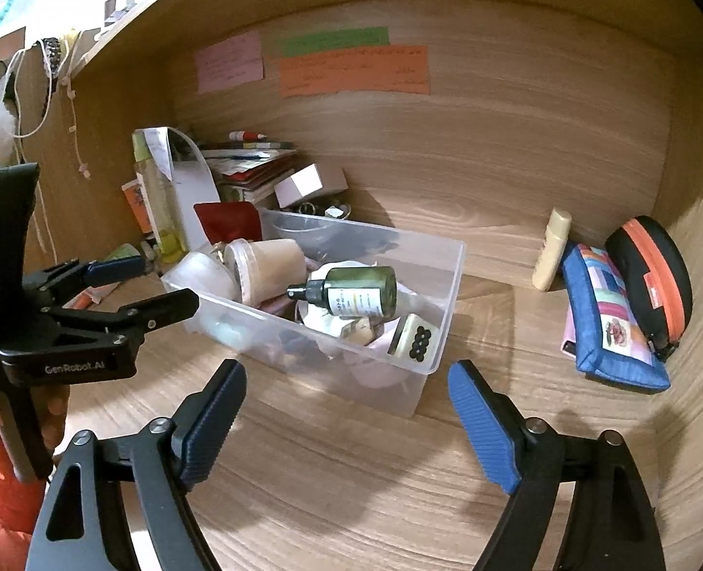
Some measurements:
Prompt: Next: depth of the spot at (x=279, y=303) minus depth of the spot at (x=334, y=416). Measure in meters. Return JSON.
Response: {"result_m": 0.062}

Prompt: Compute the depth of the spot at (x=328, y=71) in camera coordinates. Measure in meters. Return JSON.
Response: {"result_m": 0.318}

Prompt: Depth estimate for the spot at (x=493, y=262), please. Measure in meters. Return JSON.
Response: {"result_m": 0.377}

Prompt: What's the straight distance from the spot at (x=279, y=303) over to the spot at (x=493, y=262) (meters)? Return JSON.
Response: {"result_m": 0.283}

